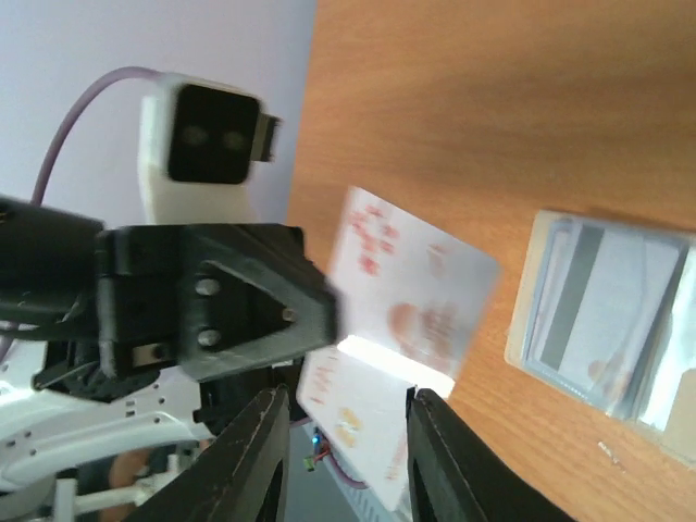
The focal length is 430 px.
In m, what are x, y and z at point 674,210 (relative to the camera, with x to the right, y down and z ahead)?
(0.164, -0.023, 0.209)

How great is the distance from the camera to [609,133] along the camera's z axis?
0.24 meters

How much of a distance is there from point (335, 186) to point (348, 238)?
0.41 m

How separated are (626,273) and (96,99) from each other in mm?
656

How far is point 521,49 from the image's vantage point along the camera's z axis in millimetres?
296

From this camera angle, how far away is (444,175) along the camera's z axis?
1.182 feet

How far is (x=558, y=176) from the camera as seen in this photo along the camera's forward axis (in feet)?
0.88

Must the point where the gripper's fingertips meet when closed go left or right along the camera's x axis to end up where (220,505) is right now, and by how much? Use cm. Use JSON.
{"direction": "left", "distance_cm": 1.7}

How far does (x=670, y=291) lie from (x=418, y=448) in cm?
18.2

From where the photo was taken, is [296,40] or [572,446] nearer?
[572,446]

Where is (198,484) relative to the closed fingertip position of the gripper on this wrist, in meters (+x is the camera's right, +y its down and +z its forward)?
(-0.020, -0.004, -0.039)

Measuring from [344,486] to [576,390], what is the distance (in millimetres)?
329

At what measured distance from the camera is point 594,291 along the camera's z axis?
0.23 meters

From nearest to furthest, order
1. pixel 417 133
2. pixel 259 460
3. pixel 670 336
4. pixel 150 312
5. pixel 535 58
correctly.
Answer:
pixel 259 460 < pixel 150 312 < pixel 670 336 < pixel 535 58 < pixel 417 133

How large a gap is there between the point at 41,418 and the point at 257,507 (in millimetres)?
337

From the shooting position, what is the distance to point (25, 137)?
56.5 centimetres

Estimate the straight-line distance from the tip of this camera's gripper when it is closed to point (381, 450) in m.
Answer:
0.04

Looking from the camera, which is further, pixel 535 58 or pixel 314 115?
pixel 314 115

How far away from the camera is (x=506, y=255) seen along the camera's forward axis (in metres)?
0.30

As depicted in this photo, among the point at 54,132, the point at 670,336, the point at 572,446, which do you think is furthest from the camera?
the point at 54,132

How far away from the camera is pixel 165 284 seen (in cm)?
18.1

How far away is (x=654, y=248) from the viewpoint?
20.7 cm

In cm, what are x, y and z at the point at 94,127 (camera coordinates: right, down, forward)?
(-35.4, -18.3, 59.7)

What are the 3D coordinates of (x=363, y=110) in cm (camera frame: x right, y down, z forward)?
(2.1, -16.6, 48.2)

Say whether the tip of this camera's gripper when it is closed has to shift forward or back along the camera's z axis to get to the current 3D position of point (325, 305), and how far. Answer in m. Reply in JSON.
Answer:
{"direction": "forward", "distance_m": 0.045}

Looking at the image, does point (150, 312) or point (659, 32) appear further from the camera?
point (659, 32)

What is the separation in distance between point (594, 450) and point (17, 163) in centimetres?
70.8
